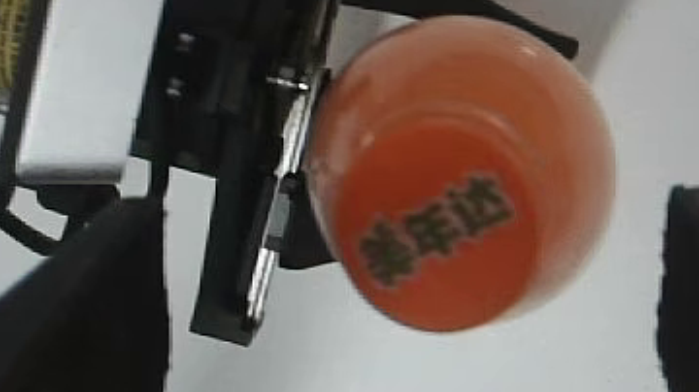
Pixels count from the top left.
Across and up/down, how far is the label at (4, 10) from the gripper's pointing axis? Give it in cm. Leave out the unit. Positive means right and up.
(-11.0, -2.1)
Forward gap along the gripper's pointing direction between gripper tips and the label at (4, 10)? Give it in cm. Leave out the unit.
14.8
